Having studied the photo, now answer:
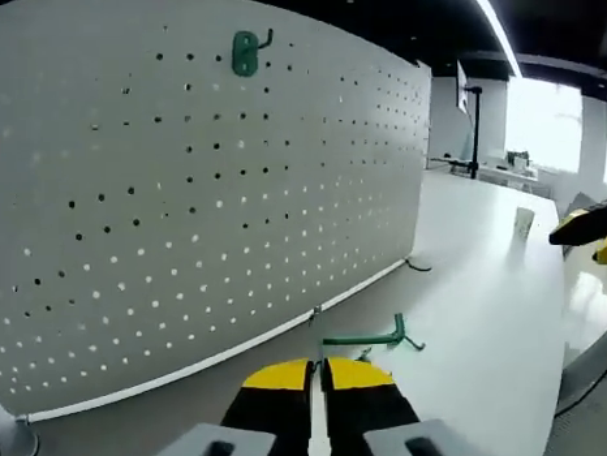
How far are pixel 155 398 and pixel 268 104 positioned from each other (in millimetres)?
315

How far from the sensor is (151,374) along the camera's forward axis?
227 mm

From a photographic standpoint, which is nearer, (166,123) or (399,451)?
(399,451)

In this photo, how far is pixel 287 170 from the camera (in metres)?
0.275

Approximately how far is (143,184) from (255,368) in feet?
0.722

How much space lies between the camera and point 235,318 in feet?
0.931

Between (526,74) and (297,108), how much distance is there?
241.86 inches

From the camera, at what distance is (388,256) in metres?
0.474

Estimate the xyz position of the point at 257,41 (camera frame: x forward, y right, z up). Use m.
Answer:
(0.205, -0.043, 0.168)

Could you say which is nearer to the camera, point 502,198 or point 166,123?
point 166,123

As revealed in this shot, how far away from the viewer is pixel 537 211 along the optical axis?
0.956 metres

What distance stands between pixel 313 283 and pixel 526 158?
428.2 centimetres

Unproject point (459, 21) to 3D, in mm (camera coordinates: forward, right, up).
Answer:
(2657, 2207, 2995)

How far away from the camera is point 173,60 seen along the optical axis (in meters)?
0.169

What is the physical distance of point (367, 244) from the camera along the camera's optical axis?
1.359 feet

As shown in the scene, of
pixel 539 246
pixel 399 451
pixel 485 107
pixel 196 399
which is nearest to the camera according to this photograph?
pixel 399 451

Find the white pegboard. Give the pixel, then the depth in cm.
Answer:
(87, 210), 16.1 cm

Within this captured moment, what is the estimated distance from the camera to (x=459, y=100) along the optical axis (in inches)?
63.78

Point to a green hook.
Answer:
[364, 338]
